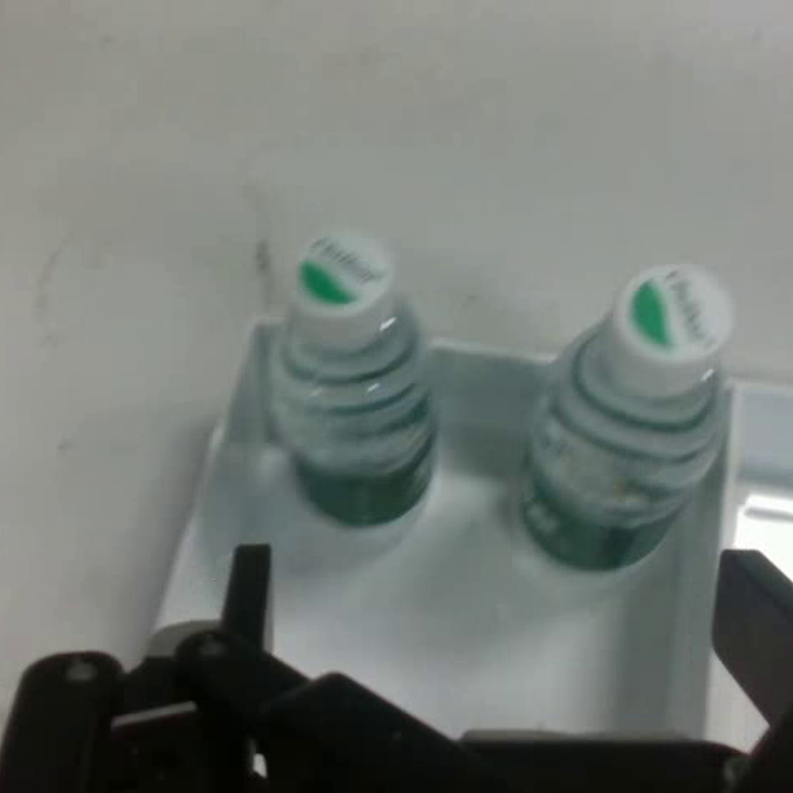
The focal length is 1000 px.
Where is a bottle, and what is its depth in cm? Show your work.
Pixel: (628, 422)
Edge pixels: (551, 381), (716, 452)
Apparent size = sqrt((716 - 551)^2 + (452 - 381)^2) = 180 px
Real size ≈ 5.7 cm
Depth = focal length * real size / apparent size = 1000 * 5.7 / 180 = 31.7 cm
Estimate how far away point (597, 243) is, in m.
0.49
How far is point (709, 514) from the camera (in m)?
0.39
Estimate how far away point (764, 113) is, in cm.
51.3
